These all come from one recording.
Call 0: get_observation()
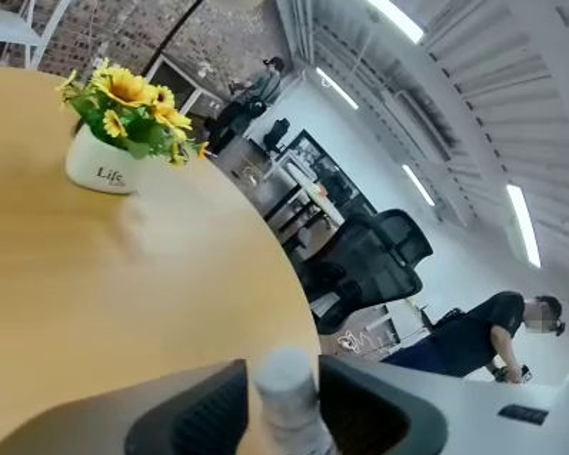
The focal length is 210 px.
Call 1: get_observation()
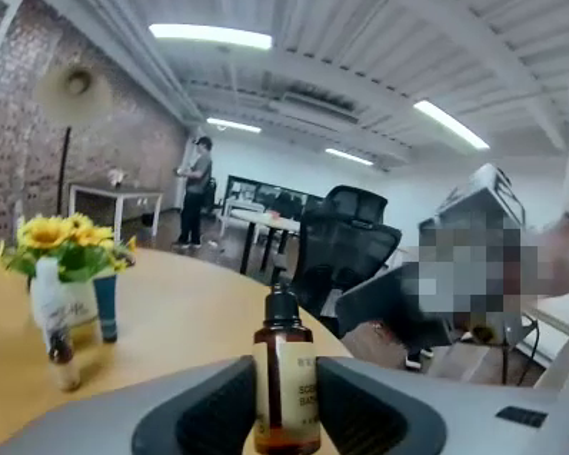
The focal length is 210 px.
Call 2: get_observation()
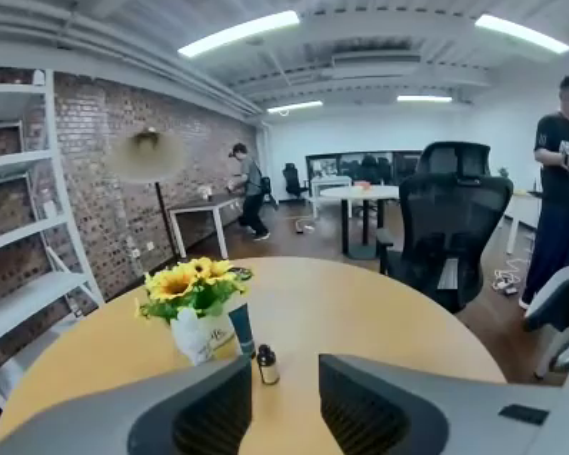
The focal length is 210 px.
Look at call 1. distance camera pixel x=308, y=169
Roughly 5.512 meters from the viewpoint.

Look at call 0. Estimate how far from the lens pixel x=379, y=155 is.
The camera is 4.910 meters from pixel x=379, y=155.

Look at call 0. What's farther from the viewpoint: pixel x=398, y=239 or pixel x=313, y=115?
Pixel x=313, y=115 is further away.

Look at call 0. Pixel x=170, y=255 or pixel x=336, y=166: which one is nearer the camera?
It looks like pixel x=170, y=255 is nearer.

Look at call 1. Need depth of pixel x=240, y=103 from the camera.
Around 4.112 meters.

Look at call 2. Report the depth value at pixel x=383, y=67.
I'd say 2.940 meters.

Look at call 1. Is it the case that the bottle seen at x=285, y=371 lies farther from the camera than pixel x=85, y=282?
no

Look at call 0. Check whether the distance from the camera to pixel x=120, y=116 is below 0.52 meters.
yes

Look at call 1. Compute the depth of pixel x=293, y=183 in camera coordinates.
The depth is 5.521 meters.

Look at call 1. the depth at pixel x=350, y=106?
The camera is 3.688 meters from pixel x=350, y=106.

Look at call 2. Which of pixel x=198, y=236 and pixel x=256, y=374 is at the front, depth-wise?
It's pixel x=256, y=374.

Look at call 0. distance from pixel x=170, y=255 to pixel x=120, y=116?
My estimate is 0.210 meters.

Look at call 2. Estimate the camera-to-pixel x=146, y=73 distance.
Estimated at 2.233 meters.

